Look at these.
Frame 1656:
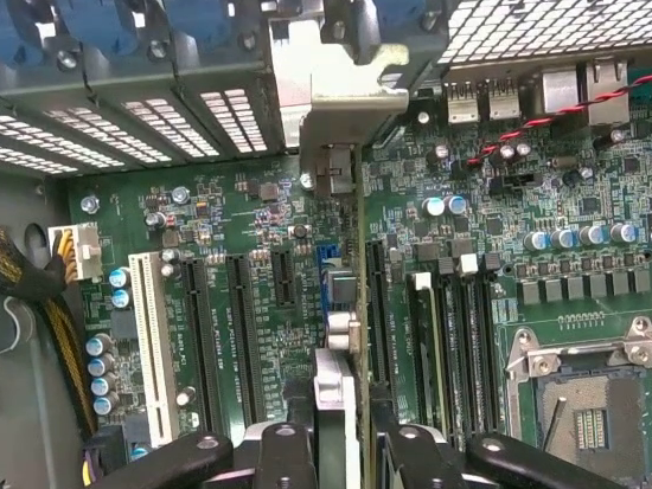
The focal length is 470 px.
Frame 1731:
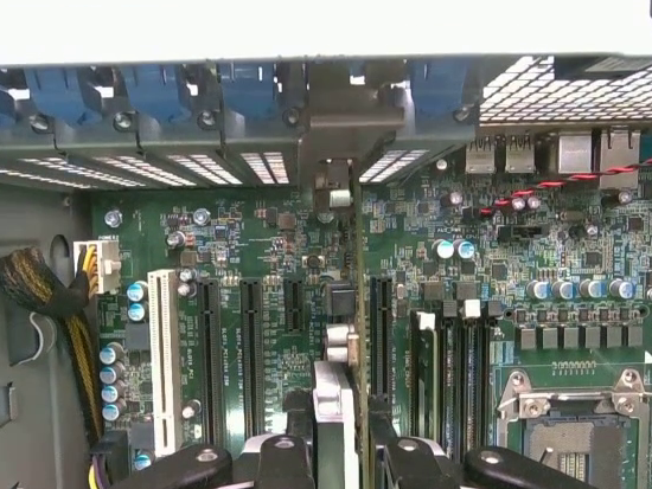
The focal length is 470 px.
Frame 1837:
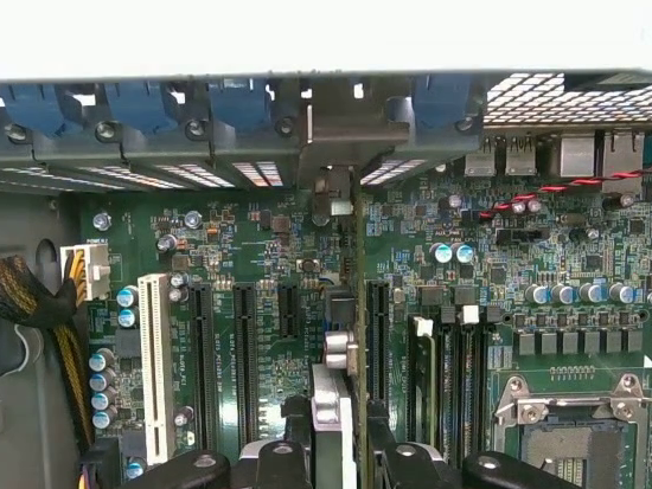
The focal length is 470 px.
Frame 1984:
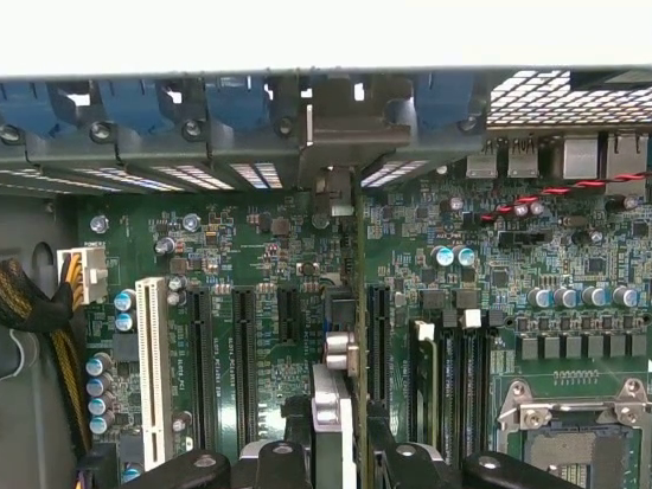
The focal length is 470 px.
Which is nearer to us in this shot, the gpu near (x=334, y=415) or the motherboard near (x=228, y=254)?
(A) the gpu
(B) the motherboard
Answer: (A)
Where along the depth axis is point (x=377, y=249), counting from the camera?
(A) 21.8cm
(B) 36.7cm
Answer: (A)
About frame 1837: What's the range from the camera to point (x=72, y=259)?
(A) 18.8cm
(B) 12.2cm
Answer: (A)
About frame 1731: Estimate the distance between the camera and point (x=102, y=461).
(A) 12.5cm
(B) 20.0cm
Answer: (B)
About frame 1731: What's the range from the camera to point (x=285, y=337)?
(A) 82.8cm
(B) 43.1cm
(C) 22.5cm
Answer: (C)
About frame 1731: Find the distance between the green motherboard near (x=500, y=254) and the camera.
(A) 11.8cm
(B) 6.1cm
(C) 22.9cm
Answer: (C)
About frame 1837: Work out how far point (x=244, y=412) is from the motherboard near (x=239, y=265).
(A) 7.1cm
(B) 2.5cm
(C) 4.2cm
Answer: (A)
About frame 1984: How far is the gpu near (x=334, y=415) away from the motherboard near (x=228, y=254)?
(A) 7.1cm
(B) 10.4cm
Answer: (B)
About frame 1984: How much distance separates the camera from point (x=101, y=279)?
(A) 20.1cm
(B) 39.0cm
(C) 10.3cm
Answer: (A)
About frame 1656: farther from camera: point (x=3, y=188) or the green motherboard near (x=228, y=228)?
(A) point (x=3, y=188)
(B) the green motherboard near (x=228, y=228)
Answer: (B)
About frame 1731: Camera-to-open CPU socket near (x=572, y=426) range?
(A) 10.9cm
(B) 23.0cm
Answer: (B)
